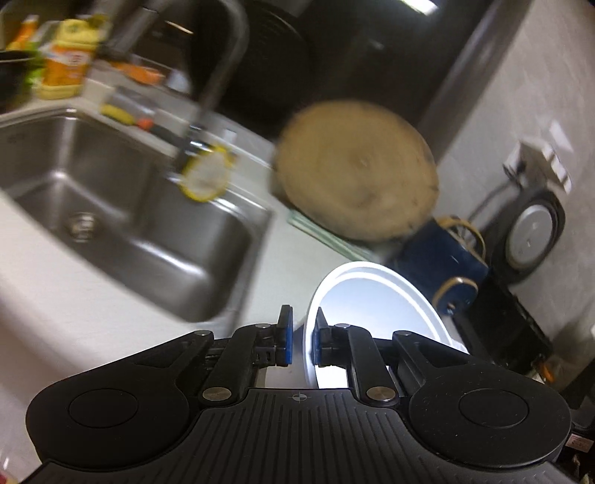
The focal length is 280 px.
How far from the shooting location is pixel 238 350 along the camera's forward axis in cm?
8.3

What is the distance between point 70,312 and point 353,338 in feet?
0.78

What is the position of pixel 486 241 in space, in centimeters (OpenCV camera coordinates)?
(54.9, -1.1, 68.0)

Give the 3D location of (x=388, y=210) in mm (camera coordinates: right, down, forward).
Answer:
(211, -83, 633)

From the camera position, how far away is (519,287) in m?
0.75

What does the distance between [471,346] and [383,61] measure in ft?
2.59

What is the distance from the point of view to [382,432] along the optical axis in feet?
0.15

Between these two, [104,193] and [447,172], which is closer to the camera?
[104,193]

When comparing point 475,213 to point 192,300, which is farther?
point 475,213

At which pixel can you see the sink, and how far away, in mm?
(123, 209), 586 mm

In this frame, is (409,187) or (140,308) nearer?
(140,308)

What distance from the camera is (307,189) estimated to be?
0.62 meters

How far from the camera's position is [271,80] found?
1.817ft

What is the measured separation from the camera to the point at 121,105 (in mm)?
555

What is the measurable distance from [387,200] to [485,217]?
355 mm

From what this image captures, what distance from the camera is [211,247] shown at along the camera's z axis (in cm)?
58.5

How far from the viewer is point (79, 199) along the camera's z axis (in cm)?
54.9

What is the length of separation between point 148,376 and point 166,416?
0.02 m
